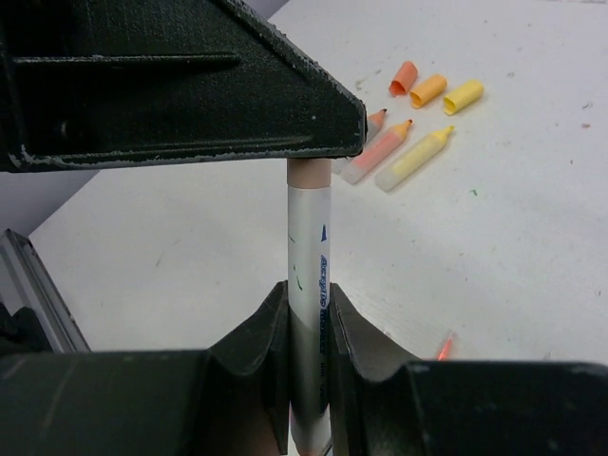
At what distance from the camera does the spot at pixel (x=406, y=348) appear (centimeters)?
About 30 cm

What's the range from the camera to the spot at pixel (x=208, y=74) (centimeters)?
About 9 cm

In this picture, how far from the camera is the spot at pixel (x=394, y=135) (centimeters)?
About 42 cm

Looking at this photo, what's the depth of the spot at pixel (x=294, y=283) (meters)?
About 0.11 m

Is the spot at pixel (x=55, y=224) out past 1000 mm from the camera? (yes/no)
No

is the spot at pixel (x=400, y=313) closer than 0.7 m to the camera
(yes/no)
Yes

